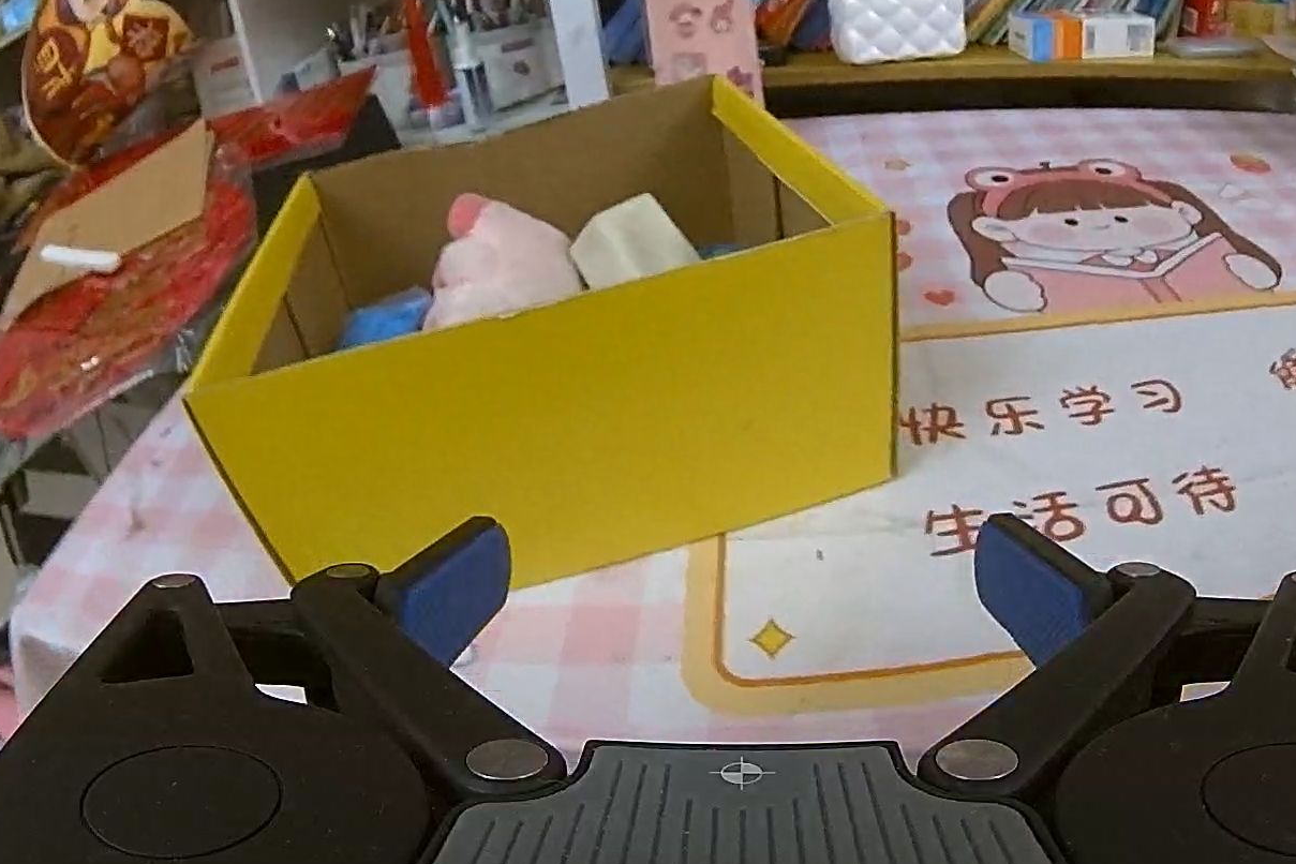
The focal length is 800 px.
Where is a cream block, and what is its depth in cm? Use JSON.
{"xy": [627, 247], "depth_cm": 33.7}
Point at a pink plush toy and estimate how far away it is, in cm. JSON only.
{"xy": [500, 267], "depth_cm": 32.2}
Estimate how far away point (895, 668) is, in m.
0.243
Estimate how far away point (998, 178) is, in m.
0.558
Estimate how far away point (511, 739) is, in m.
0.062
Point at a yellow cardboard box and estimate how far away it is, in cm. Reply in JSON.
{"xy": [569, 406], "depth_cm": 25.1}
